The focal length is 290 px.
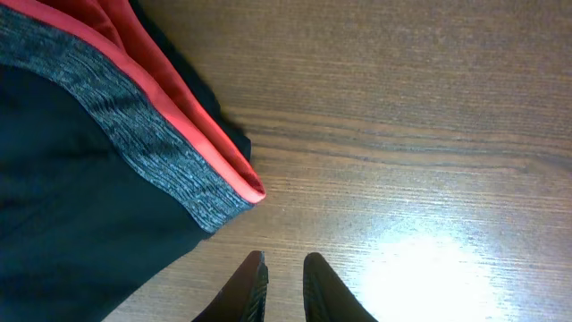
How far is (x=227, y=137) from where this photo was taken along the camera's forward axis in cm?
19.5

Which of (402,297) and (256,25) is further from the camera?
(402,297)

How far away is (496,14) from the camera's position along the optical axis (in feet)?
0.65

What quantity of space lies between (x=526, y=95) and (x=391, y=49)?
102 millimetres

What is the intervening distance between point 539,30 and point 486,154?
0.297 ft

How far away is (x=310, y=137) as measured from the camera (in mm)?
214

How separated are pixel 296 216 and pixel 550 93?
0.662ft

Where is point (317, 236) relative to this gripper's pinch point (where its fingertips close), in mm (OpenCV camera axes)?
(27, 24, 129)

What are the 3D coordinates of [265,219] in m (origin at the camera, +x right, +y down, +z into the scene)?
(-0.013, 0.046, 0.224)

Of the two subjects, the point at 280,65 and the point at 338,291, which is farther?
the point at 280,65

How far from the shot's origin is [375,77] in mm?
207

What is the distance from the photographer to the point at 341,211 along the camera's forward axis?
0.724ft

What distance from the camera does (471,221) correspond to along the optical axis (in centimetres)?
21.8

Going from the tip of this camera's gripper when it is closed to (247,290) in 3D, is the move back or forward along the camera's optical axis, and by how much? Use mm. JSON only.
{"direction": "back", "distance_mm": 28}

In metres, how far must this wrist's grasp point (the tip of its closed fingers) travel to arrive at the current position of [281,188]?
0.13

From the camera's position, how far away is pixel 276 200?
221 millimetres

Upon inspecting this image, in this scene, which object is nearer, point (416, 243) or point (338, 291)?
point (338, 291)

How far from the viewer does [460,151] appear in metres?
0.21

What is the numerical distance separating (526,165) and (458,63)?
0.300 feet

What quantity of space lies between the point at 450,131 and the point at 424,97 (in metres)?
0.03

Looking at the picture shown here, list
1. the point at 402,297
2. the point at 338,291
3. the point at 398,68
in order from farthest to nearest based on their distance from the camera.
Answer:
the point at 402,297 → the point at 398,68 → the point at 338,291

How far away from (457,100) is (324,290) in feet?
0.64

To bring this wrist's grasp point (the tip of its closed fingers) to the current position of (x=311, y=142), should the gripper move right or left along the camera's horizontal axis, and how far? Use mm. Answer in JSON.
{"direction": "right", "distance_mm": 21}

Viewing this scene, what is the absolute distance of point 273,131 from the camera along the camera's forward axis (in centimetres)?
21.5

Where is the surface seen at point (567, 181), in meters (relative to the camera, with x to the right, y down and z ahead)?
(0.209, 0.016, 0.212)

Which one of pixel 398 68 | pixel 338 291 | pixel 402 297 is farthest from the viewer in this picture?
pixel 402 297

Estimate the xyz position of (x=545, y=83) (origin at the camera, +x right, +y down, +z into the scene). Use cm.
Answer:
(18.6, -5.4, 20.4)
